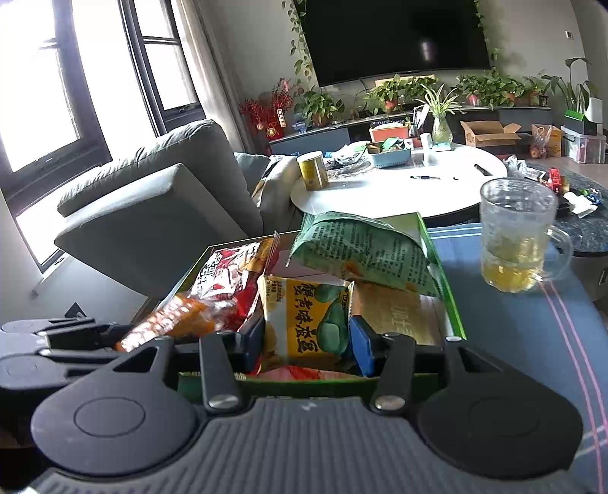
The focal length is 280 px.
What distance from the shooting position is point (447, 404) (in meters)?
0.051

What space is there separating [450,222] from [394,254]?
47.5 centimetres

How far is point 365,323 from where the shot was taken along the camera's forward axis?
11.2cm

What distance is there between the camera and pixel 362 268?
0.722ft

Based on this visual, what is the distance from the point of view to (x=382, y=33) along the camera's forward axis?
176.1 centimetres

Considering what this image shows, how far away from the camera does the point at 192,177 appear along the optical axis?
0.513 meters

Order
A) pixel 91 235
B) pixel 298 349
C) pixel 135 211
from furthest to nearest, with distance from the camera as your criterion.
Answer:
pixel 91 235
pixel 135 211
pixel 298 349

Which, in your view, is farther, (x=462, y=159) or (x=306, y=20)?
(x=306, y=20)

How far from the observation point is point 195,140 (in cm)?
52.6

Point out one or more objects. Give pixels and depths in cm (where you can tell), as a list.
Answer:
- glass mug [517, 243]
- blue striped cloth [532, 323]: 20.0 cm
- green bag [361, 251]: 21.9 cm
- yellow snack packet [306, 317]: 12.6 cm

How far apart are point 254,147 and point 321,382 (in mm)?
2429

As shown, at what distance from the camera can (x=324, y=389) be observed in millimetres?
158

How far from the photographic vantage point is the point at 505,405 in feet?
0.149

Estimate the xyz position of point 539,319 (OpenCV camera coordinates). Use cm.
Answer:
(22.5, 6.4, 20.1)

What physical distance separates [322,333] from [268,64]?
2.582 m

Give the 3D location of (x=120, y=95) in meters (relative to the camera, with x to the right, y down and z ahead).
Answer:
(-1.162, -0.978, 1.271)

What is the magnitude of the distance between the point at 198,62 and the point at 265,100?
2.269 ft

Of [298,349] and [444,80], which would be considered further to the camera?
[444,80]
